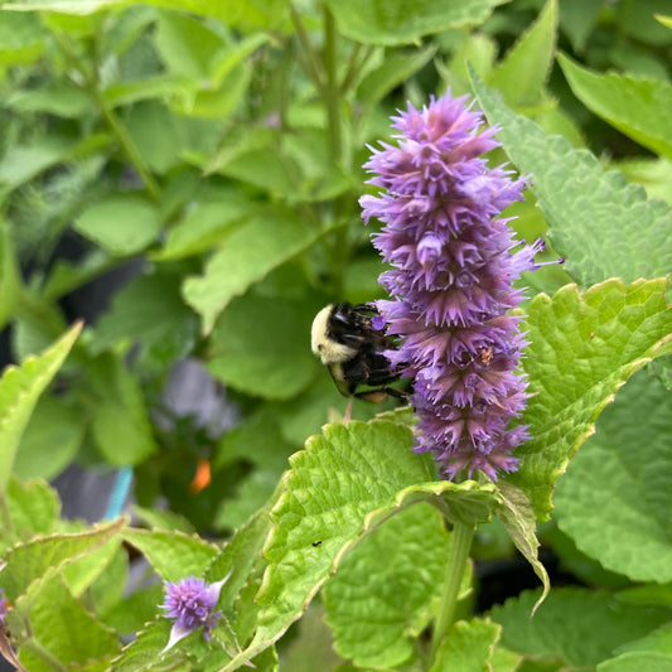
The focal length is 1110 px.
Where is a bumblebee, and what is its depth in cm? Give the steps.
Location: (354, 352)
Edges: (327, 307), (383, 399)
Size in pixels = √((383 - 327)² + (399 - 307)²) = 108 px
Physical size ≈ 1.6 cm
Depth = focal length × physical size / size in pixels = 1110 × 1.6 / 108 = 16.4 cm
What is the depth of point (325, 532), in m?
0.13
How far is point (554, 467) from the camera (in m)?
0.13
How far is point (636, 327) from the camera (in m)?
0.14
